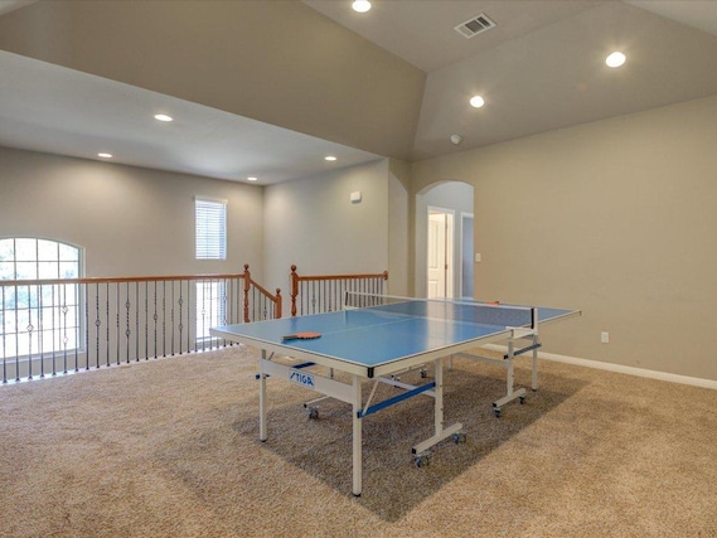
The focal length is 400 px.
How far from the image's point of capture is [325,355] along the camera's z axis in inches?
74.2

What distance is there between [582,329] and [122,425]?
4.65 m

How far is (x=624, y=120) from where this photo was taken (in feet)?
13.7

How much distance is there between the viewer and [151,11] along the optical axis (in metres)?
2.98

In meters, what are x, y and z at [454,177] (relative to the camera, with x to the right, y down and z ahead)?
(1.39, -1.34, 5.70)

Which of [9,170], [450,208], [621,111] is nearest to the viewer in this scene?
[621,111]

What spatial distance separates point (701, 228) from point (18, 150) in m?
8.16

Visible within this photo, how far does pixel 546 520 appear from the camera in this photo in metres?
1.85

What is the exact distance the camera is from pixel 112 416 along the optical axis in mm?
3139

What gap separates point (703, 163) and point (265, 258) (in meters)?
6.87

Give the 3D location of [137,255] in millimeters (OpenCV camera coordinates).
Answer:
(-3583, -227, 6524)

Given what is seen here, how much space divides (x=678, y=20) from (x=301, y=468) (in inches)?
174

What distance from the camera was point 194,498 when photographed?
207 centimetres

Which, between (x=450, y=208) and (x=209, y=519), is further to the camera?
(x=450, y=208)

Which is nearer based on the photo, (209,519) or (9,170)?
(209,519)

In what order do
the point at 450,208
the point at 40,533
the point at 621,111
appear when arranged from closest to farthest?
the point at 40,533
the point at 621,111
the point at 450,208

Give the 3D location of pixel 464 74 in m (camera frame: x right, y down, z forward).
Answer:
(1.17, -2.14, 4.33)

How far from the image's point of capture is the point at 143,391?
370 centimetres

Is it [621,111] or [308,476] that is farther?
[621,111]

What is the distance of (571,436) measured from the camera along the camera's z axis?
2.73 metres

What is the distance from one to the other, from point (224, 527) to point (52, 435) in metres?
1.79

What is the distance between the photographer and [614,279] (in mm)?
4287

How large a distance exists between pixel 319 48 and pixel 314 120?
0.98 meters
